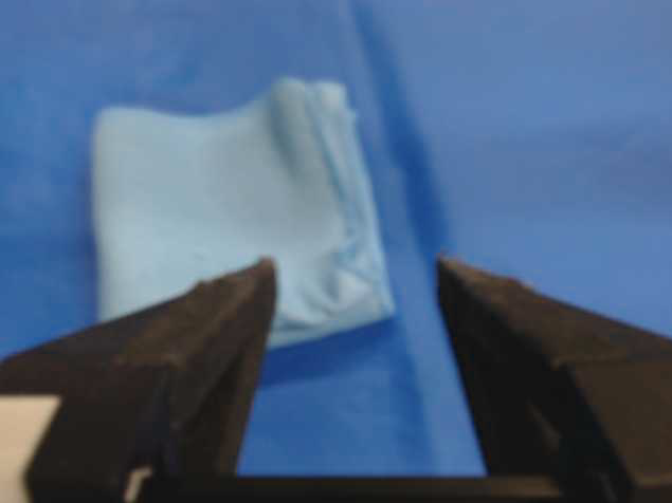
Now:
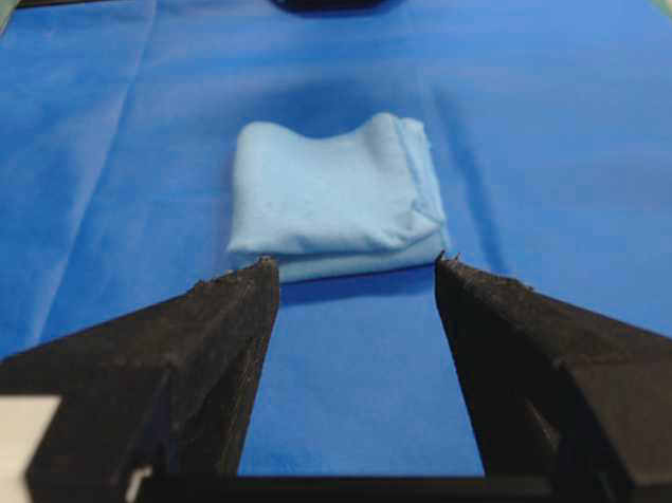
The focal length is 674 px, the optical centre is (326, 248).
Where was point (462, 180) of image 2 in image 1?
[402, 172]
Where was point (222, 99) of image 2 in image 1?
[74, 47]
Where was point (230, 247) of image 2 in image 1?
hidden
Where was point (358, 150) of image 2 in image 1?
[259, 139]
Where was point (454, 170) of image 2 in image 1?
[390, 156]
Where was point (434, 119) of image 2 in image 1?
[360, 65]
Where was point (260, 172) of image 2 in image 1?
[129, 208]
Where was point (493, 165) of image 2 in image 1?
[441, 142]
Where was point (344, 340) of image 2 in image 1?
[264, 459]
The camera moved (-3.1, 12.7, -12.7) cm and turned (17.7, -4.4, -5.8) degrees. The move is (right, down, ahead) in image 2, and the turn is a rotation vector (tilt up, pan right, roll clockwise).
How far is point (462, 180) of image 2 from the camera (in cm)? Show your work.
In image 1: (402, 172)
Lens distortion: small
Without the rotation = (402, 172) rotated by (-17.7, 4.4, 5.8) degrees = (454, 393)
Disparity in y = 393 − 180 = 213 px
Pixels from centre = 393 − 248 = 145 px
Depth = (focal length × move down − pixels from centre × move ahead) / disparity = (674 × 12.7 − 145 × (-12.7)) / 213 = (8559.8 − (-1841.5)) / 213 = 10401.3 / 213 = 48.8 cm
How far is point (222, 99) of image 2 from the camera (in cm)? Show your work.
In image 1: (74, 47)
Lens distortion: small
Without the rotation = (74, 47) rotated by (-17.7, 4.4, 5.8) degrees = (151, 243)
Disparity in y = 243 − 99 = 144 px
Pixels from centre = 243 − 248 = -5 px
Depth = (focal length × move down − pixels from centre × move ahead) / disparity = (674 × 12.7 − (-5) × (-12.7)) / 144 = (8559.8 − 63.5) / 144 = 8496.3 / 144 = 59.0 cm
